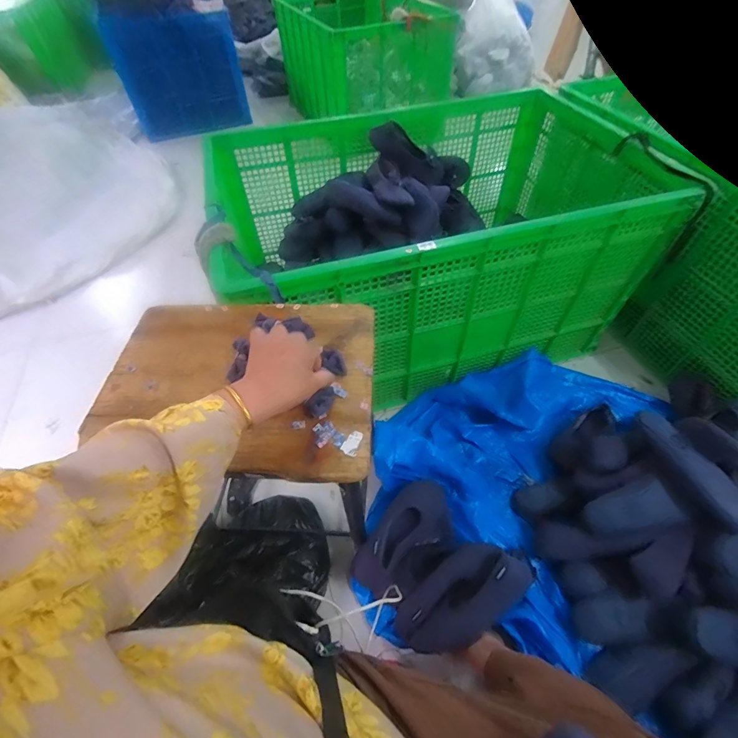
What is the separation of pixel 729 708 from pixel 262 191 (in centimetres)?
160.0

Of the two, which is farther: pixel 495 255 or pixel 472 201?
pixel 472 201

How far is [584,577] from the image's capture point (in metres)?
0.784

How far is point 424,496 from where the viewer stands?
0.798m

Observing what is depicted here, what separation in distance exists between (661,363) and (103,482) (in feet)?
4.608

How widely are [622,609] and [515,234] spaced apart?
76.5 cm

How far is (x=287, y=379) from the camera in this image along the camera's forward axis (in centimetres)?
43.2

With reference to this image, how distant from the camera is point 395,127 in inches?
42.61

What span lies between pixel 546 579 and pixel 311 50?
2.560m

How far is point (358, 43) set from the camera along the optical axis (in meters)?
2.111

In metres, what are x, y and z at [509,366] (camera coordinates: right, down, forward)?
(0.401, -0.008, 1.072)

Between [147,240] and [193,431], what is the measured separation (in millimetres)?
1733

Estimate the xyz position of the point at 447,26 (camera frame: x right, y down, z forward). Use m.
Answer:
(0.415, -1.801, 1.977)

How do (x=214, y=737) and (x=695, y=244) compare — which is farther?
(x=695, y=244)

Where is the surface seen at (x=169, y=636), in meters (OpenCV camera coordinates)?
(-0.160, 0.213, 0.300)

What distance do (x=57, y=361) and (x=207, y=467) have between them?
1386 millimetres

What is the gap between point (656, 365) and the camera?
3.833 feet

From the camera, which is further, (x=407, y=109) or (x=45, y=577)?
(x=407, y=109)

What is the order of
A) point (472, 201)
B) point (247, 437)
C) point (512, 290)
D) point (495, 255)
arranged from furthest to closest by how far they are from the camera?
1. point (472, 201)
2. point (512, 290)
3. point (495, 255)
4. point (247, 437)

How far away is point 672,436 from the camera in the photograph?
0.789 metres

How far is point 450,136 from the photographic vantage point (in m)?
1.204

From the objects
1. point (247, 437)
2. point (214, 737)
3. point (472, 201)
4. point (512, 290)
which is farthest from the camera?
point (472, 201)

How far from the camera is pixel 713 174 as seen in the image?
880 mm
